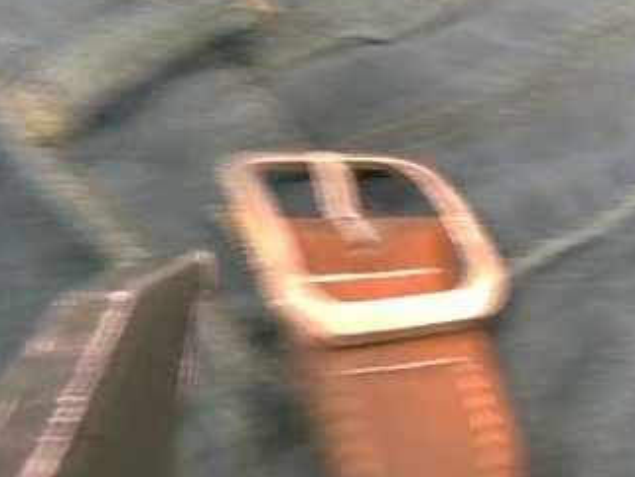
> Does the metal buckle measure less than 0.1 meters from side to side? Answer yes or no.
yes
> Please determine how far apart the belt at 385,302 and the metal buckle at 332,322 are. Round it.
Measured in 3D, the distance from the belt at 385,302 to the metal buckle at 332,322 is 0.01 meters.
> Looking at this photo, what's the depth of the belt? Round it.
The camera sees the belt at a depth of 0.13 meters.
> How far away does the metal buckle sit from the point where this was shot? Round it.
Relative to the camera, the metal buckle sits at a depth of 0.13 meters.
